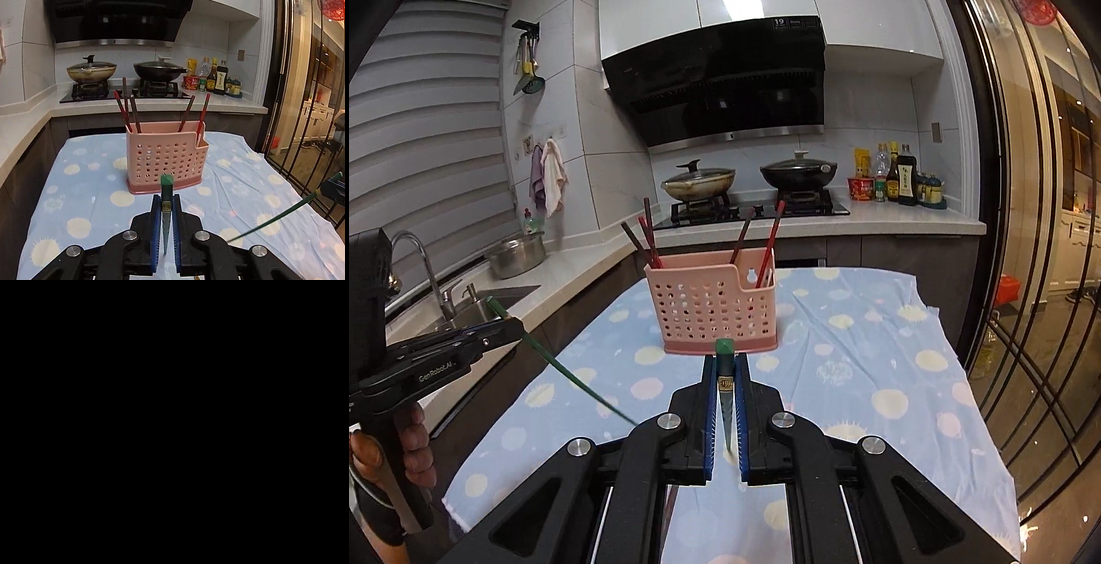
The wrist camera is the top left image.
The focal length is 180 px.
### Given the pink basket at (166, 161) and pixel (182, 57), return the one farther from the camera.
pixel (182, 57)

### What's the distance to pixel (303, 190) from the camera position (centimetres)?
~94 cm

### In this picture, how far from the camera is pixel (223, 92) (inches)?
~52 in

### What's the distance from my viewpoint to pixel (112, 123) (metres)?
~0.89 m

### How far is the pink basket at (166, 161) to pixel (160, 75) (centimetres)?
~82 cm

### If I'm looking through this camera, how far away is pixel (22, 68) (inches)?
~24 in

